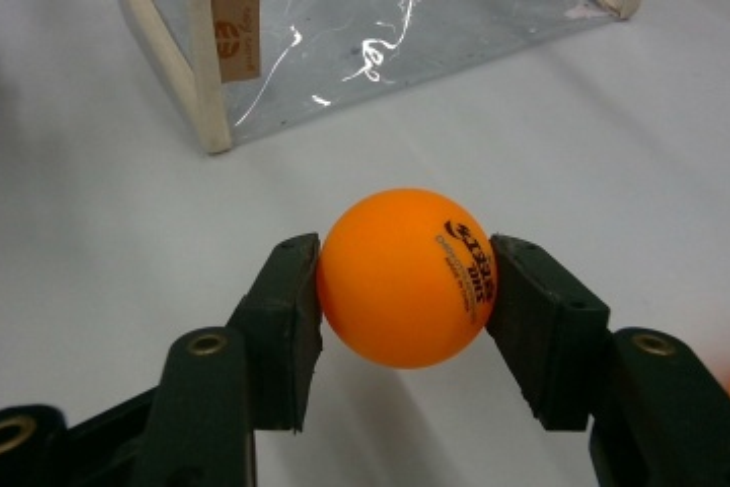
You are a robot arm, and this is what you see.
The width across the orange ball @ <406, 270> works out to three centimetres.
